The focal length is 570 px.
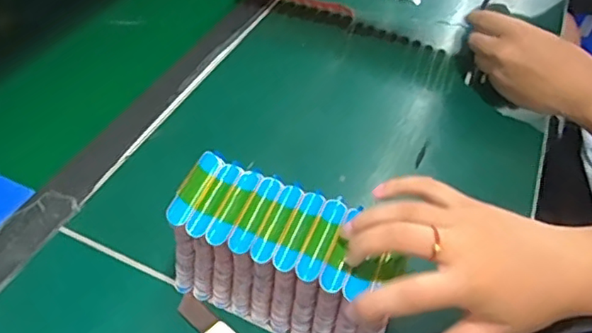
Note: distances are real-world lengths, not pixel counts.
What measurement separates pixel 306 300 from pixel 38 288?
0.20 meters

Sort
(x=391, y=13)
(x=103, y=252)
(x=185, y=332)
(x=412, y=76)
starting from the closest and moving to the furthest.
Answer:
1. (x=185, y=332)
2. (x=103, y=252)
3. (x=412, y=76)
4. (x=391, y=13)

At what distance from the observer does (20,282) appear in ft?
1.36

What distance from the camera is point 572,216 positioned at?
0.68m

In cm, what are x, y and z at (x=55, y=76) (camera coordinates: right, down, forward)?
(-40.8, -15.4, 92.9)

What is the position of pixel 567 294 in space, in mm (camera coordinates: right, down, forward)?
(152, 71, 338)

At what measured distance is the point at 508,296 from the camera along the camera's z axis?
0.33 meters

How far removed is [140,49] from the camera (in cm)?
94.2

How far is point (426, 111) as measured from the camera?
60.6cm

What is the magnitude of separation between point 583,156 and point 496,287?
471 mm

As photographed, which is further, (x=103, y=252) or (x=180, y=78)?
(x=180, y=78)

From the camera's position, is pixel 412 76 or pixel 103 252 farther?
pixel 412 76

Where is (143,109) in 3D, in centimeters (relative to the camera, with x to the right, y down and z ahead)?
(-15.8, -5.9, 57.2)

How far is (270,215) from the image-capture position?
380 mm

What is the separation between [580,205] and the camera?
690 millimetres

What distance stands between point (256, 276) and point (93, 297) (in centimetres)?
12.3

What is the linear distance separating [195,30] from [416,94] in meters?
0.45

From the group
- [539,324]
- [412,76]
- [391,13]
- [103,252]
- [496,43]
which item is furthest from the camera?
[391,13]

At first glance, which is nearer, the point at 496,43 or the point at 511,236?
the point at 511,236

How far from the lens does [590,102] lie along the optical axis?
558 millimetres

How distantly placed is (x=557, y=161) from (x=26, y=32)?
0.81 meters

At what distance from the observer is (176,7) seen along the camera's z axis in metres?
0.91

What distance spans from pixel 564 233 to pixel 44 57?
837mm
